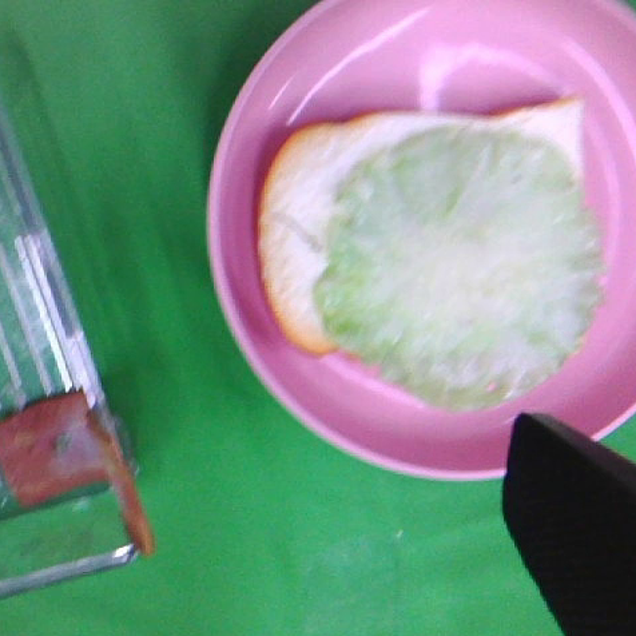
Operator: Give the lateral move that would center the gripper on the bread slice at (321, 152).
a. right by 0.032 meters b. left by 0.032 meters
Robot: a
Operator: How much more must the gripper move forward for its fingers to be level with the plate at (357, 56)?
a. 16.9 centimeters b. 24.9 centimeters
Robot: a
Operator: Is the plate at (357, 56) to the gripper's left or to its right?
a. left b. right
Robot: b
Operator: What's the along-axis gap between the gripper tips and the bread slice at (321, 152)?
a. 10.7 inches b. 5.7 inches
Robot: b
